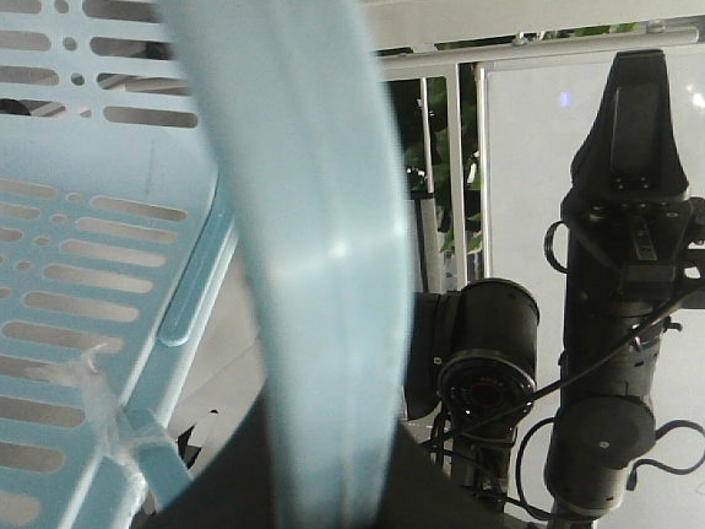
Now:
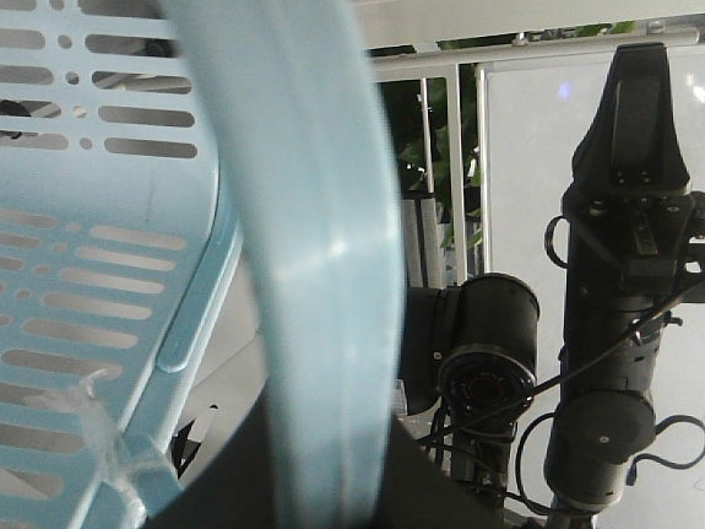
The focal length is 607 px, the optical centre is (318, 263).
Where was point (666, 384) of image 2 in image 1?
[666, 389]
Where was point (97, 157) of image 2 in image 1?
[97, 141]
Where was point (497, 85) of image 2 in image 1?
[497, 85]
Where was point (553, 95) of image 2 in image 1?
[553, 96]
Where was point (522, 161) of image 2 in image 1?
[522, 162]
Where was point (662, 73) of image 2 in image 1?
moved
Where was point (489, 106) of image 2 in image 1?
[489, 107]
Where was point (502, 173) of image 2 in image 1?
[501, 174]
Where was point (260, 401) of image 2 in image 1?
on the gripper
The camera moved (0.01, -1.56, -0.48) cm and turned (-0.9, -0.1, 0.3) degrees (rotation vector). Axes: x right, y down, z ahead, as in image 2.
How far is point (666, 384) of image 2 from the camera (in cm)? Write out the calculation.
Same point in image 1: (666, 389)
Lens distortion: small
With the camera's turn undone = (666, 389) rotated by (0.9, 0.1, -0.3) degrees = (667, 377)
Parallax in y = 377 - 384 = -7 px, too small to triangulate
Depth ≈ 111.5 cm
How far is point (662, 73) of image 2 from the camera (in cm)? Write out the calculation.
Same point in image 1: it moved, so can't triangulate
Depth ≈ 30.8 cm
